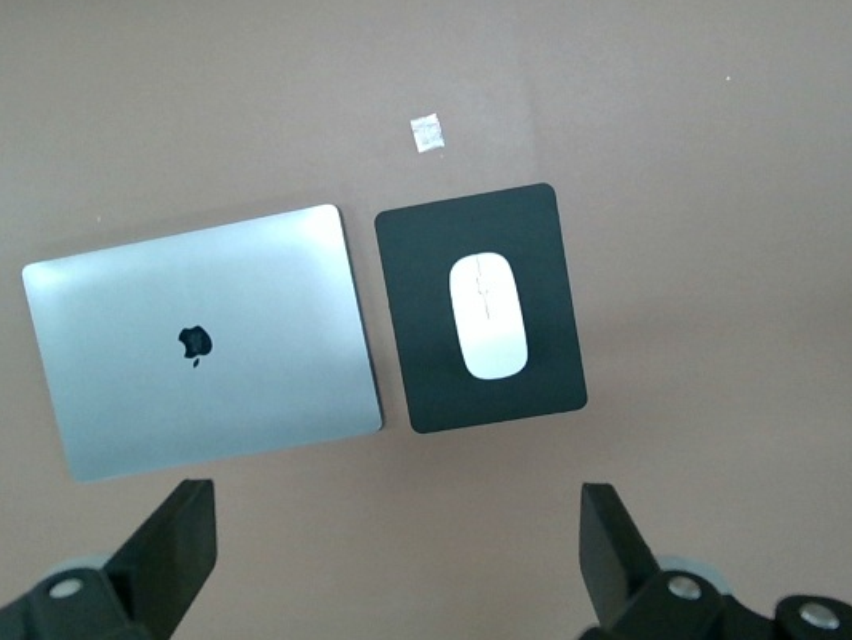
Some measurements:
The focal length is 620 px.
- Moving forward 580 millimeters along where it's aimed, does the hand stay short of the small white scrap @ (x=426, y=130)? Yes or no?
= no
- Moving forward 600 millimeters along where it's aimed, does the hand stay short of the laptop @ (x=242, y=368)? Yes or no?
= no
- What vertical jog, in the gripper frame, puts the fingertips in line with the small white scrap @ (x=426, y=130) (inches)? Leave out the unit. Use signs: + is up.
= 5.7
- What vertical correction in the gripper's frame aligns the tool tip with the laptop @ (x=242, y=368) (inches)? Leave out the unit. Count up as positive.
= -2.7
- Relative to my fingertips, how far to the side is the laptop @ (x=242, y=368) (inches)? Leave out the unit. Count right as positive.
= -6.7
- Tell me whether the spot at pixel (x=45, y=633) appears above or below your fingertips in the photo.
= below
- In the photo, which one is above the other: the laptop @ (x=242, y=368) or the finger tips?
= the laptop @ (x=242, y=368)
